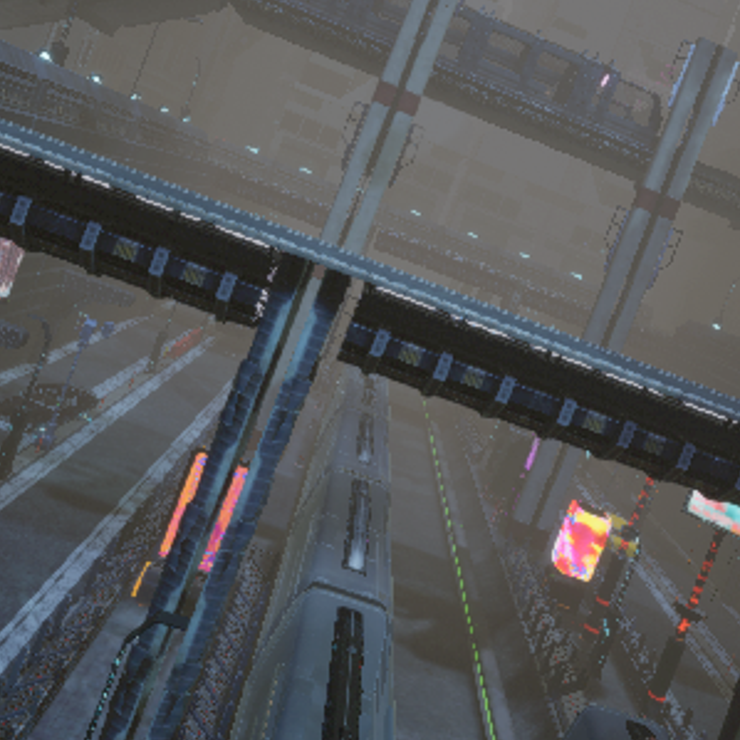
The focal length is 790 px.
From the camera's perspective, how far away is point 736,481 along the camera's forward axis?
52.9 feet

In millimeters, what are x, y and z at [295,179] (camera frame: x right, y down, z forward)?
(-7132, -19262, 77964)

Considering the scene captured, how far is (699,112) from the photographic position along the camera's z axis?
121 ft

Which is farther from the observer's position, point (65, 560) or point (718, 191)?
point (718, 191)

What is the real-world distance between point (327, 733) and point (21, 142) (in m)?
11.7

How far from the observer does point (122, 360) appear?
47.6m

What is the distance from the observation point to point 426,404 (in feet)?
219

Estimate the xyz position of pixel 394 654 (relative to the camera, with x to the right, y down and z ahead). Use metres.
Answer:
(1.09, 9.76, 29.90)

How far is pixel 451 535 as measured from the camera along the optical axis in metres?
42.0

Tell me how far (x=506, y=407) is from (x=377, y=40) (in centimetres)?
2682

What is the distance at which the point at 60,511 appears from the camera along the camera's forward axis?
95.4ft

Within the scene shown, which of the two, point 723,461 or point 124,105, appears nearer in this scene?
point 723,461

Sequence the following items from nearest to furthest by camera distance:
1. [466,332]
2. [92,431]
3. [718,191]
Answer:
[466,332], [92,431], [718,191]

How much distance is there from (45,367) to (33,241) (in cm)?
2787

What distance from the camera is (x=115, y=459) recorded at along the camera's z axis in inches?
1359

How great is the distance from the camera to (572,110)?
37.9 metres

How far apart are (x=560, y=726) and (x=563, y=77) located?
32256mm

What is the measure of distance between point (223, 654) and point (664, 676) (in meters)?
13.7

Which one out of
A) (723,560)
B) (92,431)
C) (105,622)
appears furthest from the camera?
(723,560)

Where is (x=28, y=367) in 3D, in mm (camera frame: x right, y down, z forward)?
(-16331, -507, 41071)

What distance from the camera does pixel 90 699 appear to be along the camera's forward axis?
21.2 m

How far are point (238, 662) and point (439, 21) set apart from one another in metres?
28.4

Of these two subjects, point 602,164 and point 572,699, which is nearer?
point 572,699
